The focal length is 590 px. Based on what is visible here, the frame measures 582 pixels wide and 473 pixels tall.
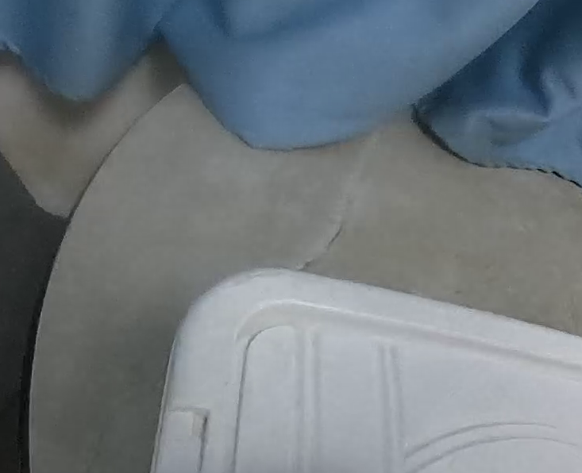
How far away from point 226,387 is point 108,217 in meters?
0.31

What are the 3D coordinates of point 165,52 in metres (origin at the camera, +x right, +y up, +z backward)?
(-0.148, 0.229, -0.692)

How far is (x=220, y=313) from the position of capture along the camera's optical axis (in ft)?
0.72

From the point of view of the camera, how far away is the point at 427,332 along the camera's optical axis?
0.794 ft

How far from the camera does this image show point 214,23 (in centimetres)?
61.8

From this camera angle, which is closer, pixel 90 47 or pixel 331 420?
pixel 331 420

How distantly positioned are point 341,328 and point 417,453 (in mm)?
58

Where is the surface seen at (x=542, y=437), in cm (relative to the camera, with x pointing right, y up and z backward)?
(10.8, -8.1, -22.5)

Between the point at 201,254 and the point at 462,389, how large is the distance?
0.953ft

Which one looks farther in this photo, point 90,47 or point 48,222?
point 48,222

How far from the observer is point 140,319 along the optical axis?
417mm

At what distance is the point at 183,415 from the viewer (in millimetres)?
189

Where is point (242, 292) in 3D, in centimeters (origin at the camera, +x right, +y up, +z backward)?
(-1.9, -2.2, -22.8)

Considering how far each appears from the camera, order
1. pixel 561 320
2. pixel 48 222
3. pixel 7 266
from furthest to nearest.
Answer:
pixel 48 222
pixel 7 266
pixel 561 320

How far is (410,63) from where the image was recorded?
0.57 meters

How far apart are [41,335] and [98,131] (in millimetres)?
516

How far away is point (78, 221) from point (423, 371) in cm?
33.2

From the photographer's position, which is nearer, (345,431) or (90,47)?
(345,431)

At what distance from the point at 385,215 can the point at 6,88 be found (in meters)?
0.56

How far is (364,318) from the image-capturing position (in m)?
0.24

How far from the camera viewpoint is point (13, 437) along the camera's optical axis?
2.016 feet

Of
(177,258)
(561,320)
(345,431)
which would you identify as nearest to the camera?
(345,431)

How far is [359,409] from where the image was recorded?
20.9 centimetres
